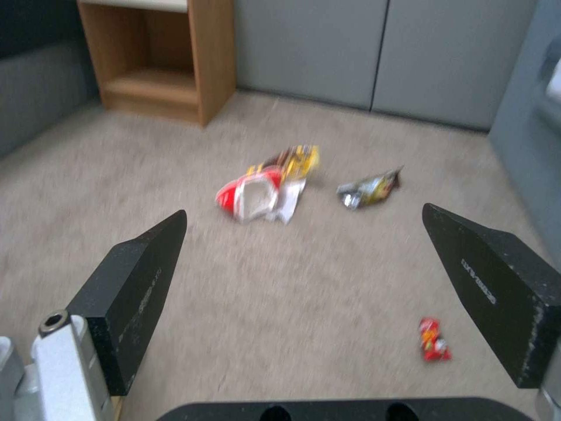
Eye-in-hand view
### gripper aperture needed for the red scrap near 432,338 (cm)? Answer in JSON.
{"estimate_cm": 3.8}

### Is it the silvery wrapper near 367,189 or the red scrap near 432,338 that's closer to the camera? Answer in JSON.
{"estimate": "red scrap"}

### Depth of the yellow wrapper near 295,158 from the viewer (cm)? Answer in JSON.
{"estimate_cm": 69.5}

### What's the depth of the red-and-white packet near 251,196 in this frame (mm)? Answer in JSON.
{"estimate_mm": 629}

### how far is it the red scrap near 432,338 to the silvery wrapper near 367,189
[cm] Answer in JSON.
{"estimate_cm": 31.2}

